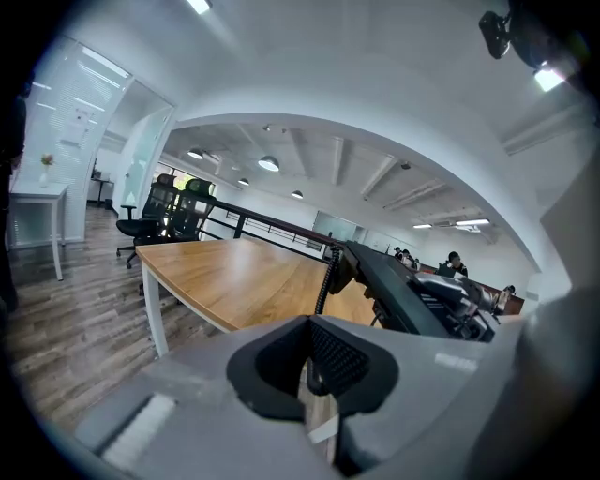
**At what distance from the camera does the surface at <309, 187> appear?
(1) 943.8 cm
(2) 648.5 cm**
(2) 648.5 cm

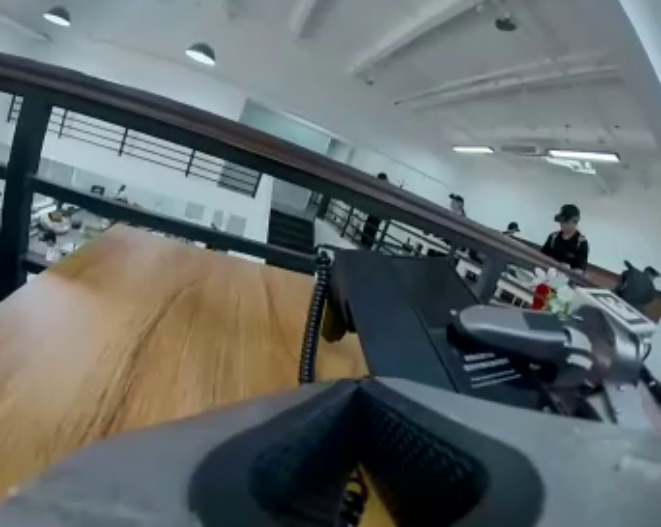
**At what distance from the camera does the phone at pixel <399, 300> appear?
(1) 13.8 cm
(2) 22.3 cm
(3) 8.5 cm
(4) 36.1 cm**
(2) 22.3 cm

